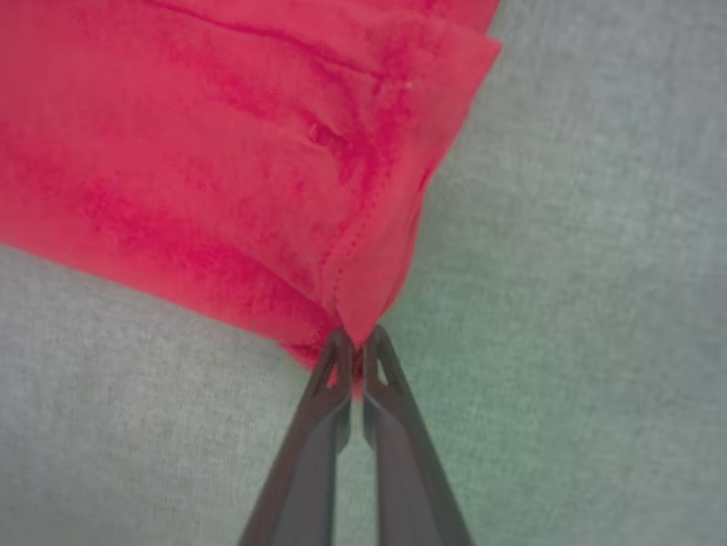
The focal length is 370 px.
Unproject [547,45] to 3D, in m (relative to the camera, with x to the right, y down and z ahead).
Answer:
(0.054, -0.067, 0.110)

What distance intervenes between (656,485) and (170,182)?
184 millimetres

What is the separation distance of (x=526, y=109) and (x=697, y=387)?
0.10 meters

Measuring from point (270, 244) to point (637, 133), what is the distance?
113mm

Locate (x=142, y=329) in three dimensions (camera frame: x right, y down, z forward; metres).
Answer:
(-0.079, 0.020, 0.131)

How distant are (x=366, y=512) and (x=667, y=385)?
109 mm

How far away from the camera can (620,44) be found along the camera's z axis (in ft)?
0.36

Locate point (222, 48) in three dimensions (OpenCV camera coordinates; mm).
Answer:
(-39, -62, 101)

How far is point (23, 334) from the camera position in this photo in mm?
134

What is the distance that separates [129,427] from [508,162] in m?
0.16

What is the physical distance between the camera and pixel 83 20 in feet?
0.33

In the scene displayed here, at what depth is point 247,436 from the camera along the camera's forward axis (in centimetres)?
13.6

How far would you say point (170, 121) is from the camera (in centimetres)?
10.5

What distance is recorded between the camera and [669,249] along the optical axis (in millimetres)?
117

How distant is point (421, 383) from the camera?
0.13m

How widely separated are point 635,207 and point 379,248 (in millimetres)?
81

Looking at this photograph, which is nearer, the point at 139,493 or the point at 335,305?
the point at 335,305

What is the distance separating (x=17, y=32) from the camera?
101mm

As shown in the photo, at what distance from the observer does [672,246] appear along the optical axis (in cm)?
11.7

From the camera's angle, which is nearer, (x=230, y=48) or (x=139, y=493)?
(x=230, y=48)

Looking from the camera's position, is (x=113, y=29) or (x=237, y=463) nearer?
(x=113, y=29)
